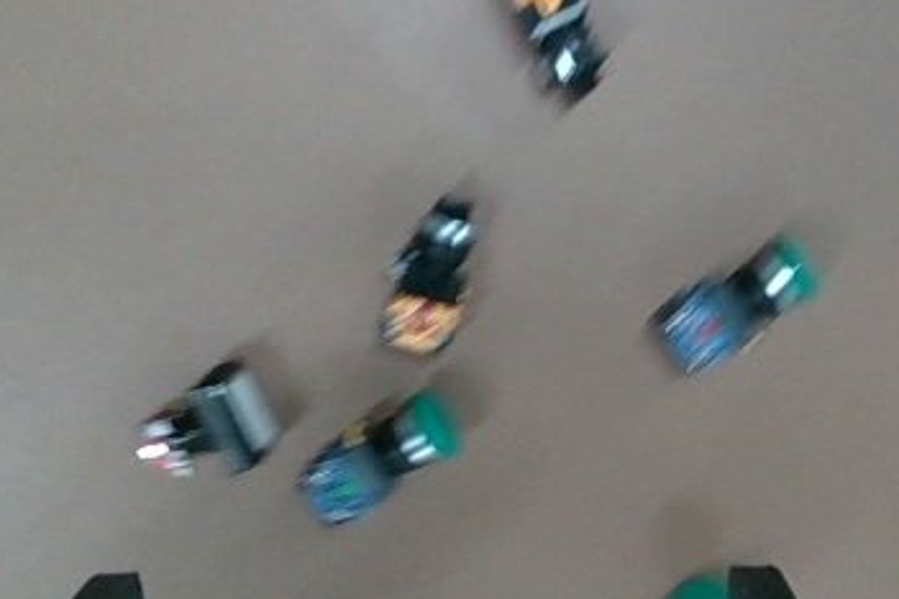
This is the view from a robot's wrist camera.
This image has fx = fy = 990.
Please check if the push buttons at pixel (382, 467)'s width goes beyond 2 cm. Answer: yes
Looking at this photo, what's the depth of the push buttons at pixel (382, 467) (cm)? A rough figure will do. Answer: The camera is 51 cm from the push buttons at pixel (382, 467).
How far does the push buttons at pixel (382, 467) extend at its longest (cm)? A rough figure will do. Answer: 9 cm.
